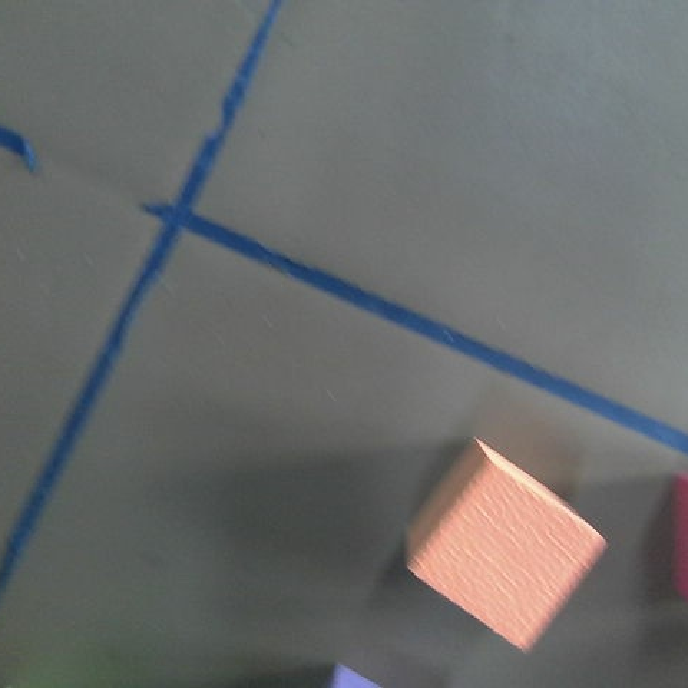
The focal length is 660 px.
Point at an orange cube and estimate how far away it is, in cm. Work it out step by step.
Position in the image: (499, 543)
Edges: (457, 604), (544, 486)
Apparent span = √((544 - 457)² + (604 - 486)²) = 147 px
Physical span ≈ 6.2 cm
Depth = focal length · physical span / apparent span = 660 · 6.2 / 147 = 27.8 cm
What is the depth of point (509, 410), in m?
0.341
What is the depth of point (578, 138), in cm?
34.0
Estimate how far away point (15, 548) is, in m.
0.344
